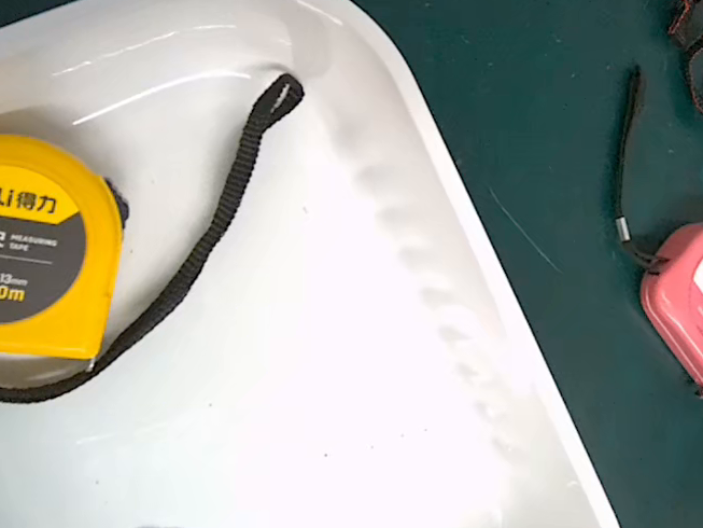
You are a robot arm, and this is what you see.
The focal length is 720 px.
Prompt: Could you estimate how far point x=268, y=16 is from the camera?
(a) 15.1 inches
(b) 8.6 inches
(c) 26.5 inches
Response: b

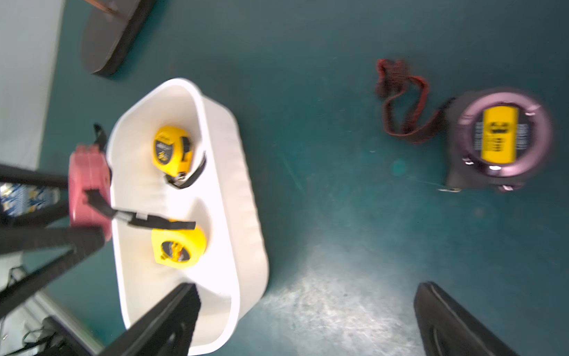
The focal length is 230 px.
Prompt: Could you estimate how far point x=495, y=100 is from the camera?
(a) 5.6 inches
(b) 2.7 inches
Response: a

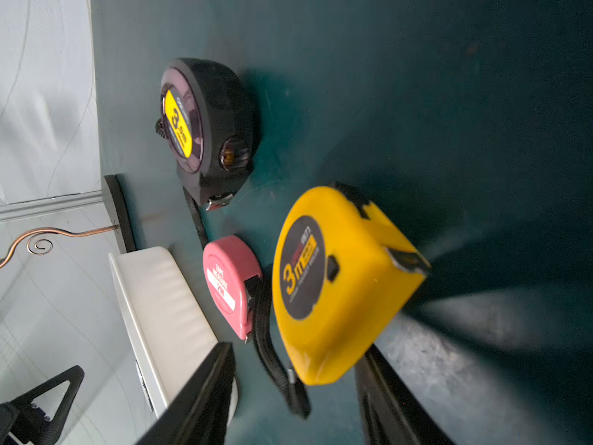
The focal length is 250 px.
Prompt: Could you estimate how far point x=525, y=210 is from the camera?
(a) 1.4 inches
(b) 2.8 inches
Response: b

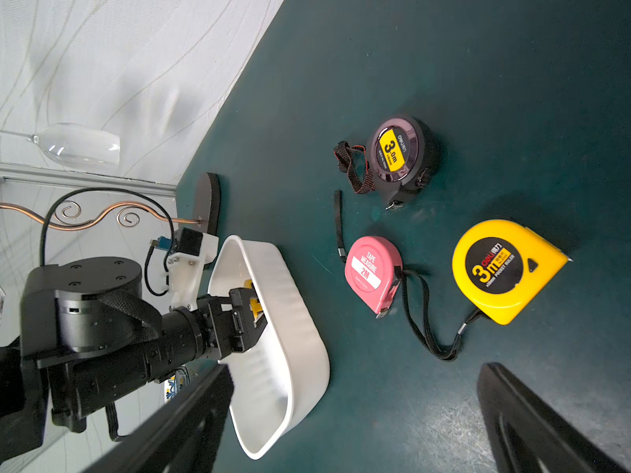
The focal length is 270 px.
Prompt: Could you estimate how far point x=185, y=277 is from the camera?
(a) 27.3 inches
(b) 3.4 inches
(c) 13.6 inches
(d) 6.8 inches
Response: c

